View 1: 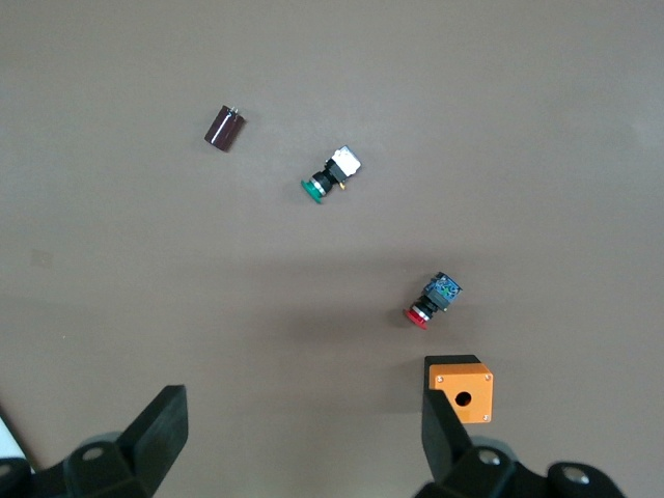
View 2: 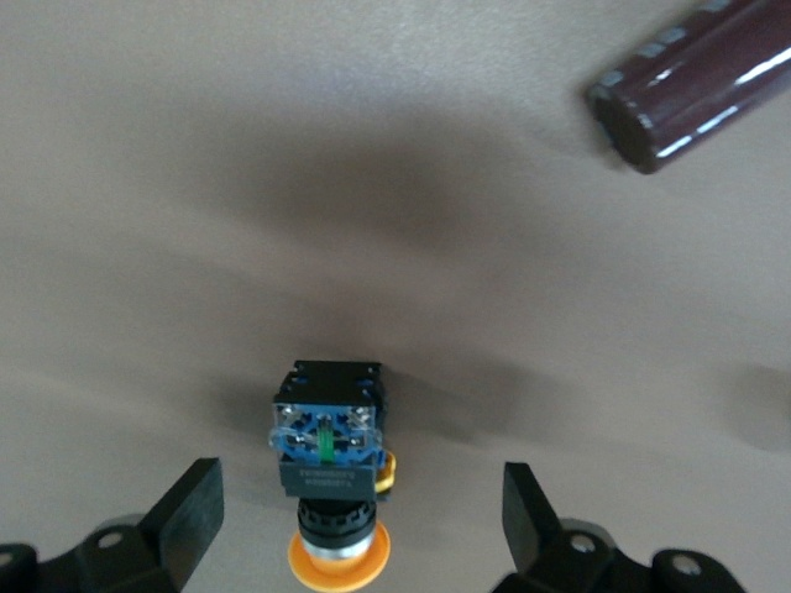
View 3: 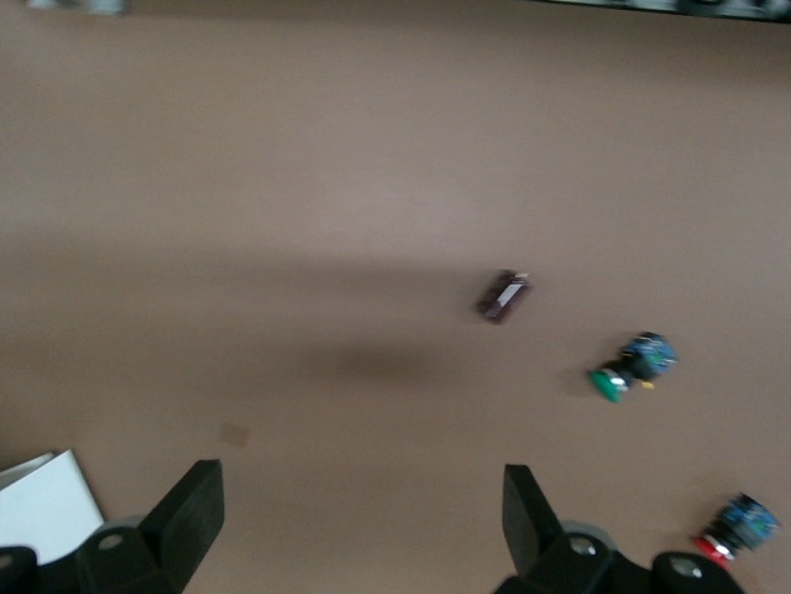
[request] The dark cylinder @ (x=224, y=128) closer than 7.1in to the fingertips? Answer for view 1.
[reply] No.
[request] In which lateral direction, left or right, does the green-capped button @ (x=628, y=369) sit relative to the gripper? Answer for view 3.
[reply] Right.
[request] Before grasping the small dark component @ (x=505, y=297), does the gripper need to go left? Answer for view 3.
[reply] No.
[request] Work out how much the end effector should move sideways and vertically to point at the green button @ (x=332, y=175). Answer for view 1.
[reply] Right by 0.5in and up by 4.5in.
